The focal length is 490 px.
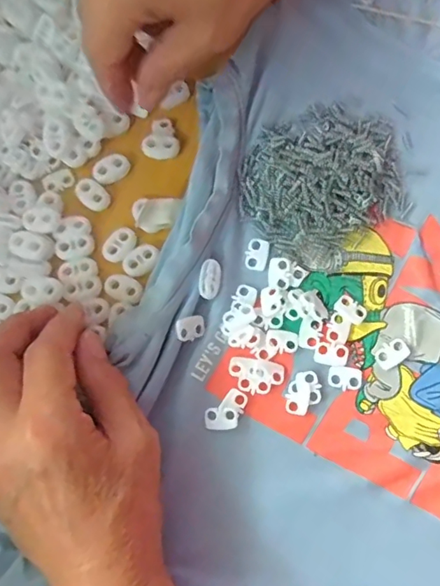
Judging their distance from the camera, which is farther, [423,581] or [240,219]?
[240,219]

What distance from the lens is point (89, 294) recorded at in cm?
29.3

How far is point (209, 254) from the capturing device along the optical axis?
29.1 centimetres

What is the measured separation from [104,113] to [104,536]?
9.44 inches

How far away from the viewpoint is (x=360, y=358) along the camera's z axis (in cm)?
27.5

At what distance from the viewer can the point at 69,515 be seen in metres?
0.212

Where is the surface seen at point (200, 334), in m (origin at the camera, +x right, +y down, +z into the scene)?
(-0.011, 0.024, 0.282)

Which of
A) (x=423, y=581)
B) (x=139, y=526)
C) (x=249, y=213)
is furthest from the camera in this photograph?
(x=249, y=213)

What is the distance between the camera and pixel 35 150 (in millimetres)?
316

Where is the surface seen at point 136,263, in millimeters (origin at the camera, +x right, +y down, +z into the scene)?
(-48, -17, 296)

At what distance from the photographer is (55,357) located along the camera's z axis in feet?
0.772

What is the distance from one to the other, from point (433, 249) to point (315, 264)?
7.1cm

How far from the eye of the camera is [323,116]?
313 mm

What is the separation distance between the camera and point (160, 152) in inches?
12.43

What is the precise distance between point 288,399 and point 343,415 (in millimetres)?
32

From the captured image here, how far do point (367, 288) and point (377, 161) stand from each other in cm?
7.6

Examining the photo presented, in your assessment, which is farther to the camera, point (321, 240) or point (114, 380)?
point (321, 240)

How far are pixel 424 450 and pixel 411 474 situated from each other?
0.015m

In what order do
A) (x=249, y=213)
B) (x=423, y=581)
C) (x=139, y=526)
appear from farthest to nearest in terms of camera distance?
(x=249, y=213) → (x=423, y=581) → (x=139, y=526)

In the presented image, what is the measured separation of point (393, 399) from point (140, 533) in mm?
151

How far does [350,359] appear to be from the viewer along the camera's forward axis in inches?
10.83

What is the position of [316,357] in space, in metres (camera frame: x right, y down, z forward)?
(0.055, 0.037, 0.276)

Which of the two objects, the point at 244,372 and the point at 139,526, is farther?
the point at 244,372
